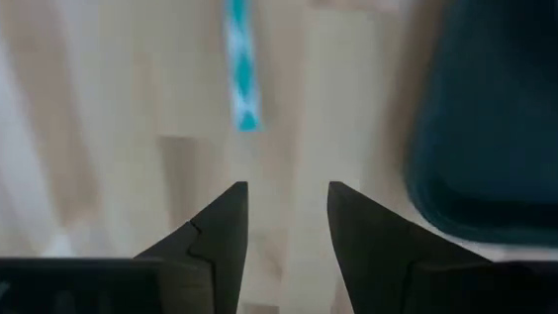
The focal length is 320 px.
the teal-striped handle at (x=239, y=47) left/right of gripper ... left
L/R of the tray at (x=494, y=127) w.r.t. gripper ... right
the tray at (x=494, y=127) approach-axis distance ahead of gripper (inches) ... 2.9
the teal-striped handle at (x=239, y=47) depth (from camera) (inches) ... 6.7
